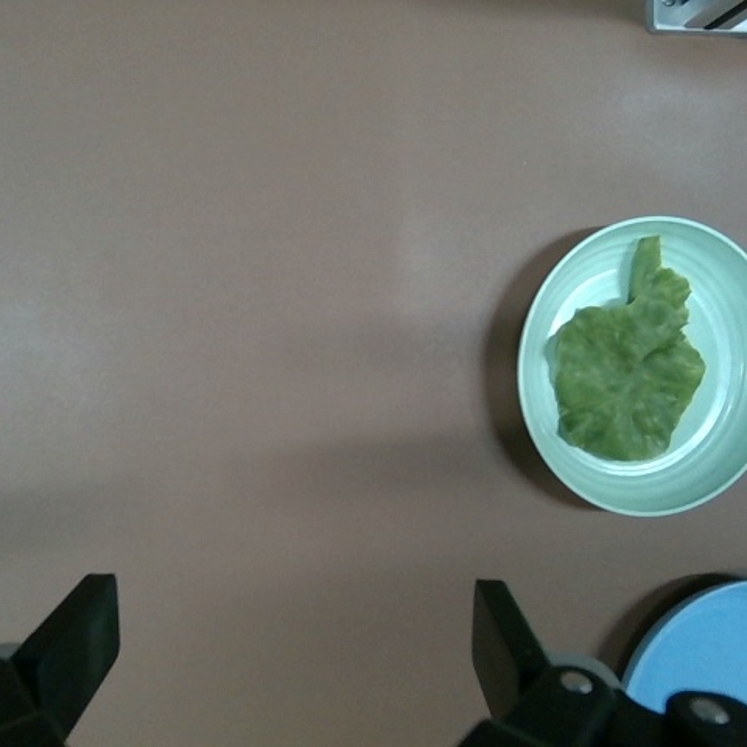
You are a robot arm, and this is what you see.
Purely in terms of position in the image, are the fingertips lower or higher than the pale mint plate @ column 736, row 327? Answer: In the image, the fingertips appear lower than the pale mint plate @ column 736, row 327.
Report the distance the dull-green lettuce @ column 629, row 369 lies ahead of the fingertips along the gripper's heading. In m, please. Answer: 0.244 m along the approach axis.
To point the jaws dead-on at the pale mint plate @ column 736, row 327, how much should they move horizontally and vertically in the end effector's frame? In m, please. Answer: You'd move 0.290 m right and 0.077 m up.
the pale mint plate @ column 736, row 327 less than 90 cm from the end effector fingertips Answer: Yep.
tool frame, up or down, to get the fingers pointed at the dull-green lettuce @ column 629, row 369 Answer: It's up in the gripper's frame.
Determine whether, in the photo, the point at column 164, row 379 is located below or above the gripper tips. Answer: The point at column 164, row 379 appears above the gripper tips in the photo.
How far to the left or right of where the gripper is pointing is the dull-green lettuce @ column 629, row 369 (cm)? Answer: About 20.8 cm right, I think.
